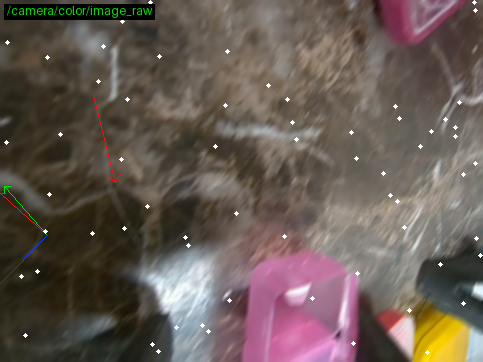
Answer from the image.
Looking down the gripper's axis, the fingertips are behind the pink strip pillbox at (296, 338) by 0.7 centimetres.
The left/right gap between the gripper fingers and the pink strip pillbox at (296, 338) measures 1.2 centimetres right.
